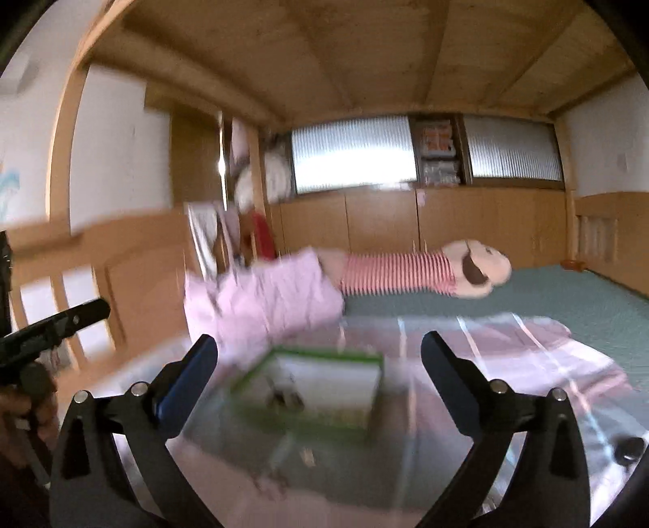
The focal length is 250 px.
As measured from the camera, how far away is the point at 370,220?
4.264 ft

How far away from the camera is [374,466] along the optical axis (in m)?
0.280

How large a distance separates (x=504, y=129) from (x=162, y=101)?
2728 mm

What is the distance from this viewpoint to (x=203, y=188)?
2.410m

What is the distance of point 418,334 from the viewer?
671 mm

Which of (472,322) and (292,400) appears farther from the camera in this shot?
(472,322)

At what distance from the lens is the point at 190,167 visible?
7.112 ft

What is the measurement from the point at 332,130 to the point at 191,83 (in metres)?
0.860

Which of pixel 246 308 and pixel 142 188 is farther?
pixel 142 188

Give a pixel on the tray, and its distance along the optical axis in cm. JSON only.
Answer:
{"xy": [367, 360], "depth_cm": 50.3}

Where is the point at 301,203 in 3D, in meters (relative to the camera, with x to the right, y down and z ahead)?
(-0.107, -0.341, 1.377)

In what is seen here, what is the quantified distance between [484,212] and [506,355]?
36.54 inches

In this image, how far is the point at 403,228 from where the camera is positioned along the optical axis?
49.63 inches

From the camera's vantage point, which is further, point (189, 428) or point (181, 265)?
point (181, 265)

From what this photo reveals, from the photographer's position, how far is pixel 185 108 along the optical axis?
188.4 centimetres

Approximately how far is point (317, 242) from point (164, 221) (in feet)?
2.796

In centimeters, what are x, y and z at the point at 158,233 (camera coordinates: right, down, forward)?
(-52.9, -10.1, 68.5)

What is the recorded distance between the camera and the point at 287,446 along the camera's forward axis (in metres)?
0.341
